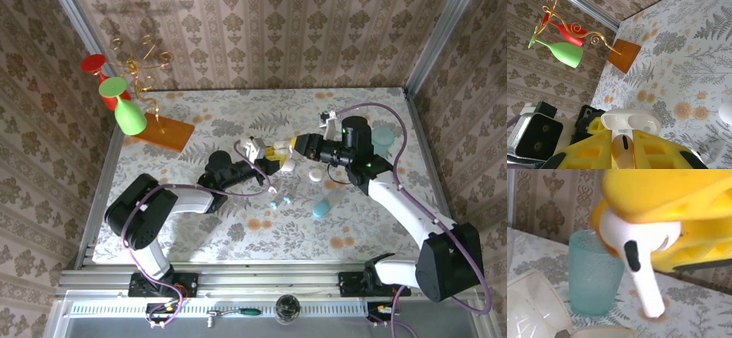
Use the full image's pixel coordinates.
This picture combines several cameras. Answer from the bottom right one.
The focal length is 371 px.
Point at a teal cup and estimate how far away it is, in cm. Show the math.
Pixel: (596, 271)
Endpoints: (569, 273), (623, 273)
Span in the image = 623 - 569 = 54 px
Physical span: about 6.8 cm
Distance = focal length * physical span / span in the image = 371 * 6.8 / 54 = 46.7 cm
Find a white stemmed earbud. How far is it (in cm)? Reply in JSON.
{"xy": [639, 258], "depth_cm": 9.1}
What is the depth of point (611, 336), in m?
0.087
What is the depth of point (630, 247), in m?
0.091
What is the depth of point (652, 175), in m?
0.087
